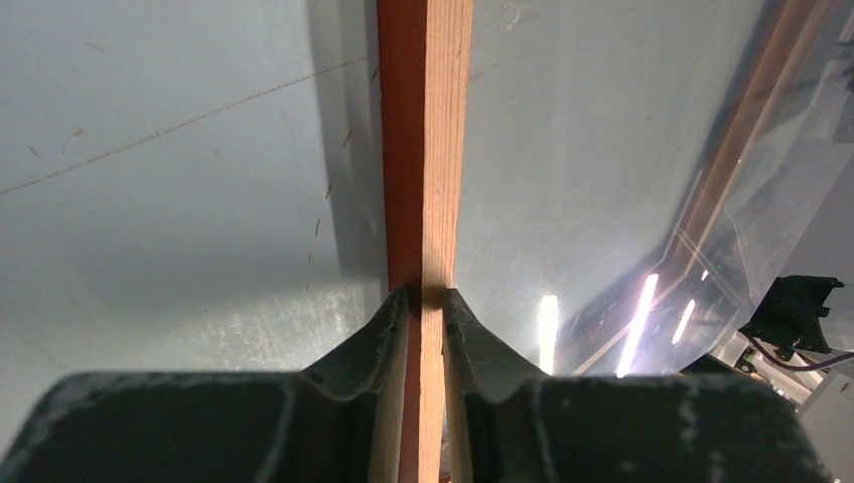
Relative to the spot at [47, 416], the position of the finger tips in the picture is higher.
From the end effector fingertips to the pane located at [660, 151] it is 22cm.
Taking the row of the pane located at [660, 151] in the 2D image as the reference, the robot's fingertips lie below it.
